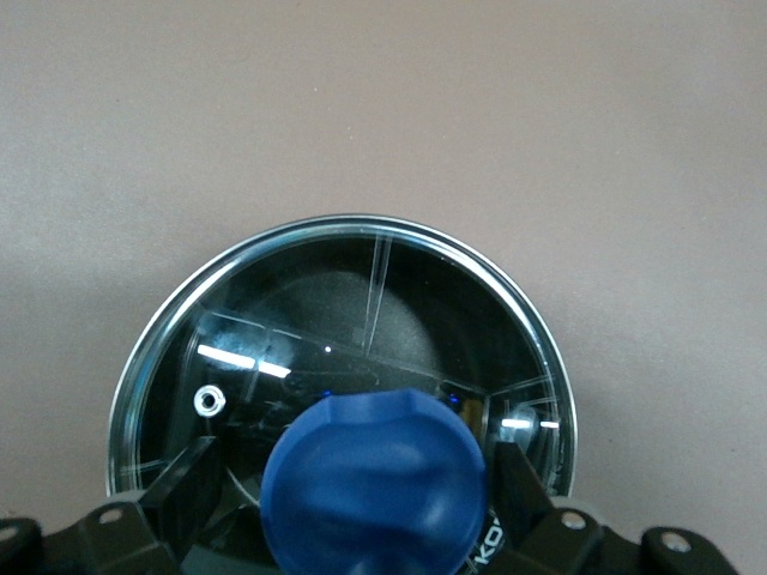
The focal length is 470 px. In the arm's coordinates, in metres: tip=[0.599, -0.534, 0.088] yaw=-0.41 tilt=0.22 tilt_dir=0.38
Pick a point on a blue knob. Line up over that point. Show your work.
Blue knob: pixel (374, 479)
Going straight down, the gripper lands at: (358, 468)
Error right in the image ≈ 0.001 m
Error up in the image ≈ 0.008 m (measured parallel to the ground, though from here the point appears below the landing spot)
Image right, in the arm's axes = (cos(yaw), sin(yaw)) = (cos(-0.41), sin(-0.41)) = (0.917, -0.399)
Image up, in the arm's axes = (-sin(yaw), cos(yaw)) = (0.399, 0.917)
Move = error right × image right + error up × image up = 0.001 × (0.917, -0.399) + 0.008 × (0.399, 0.917) = (0.004, 0.007) m
Goal = tip + move = (0.599, -0.534) + (0.004, 0.007) = (0.603, -0.527) m
Distance to move = √(0.004² + 0.007²) = 0.008 m
Lined up to begin with (within 0.02 m)? 0.008 < 0.02, so yes
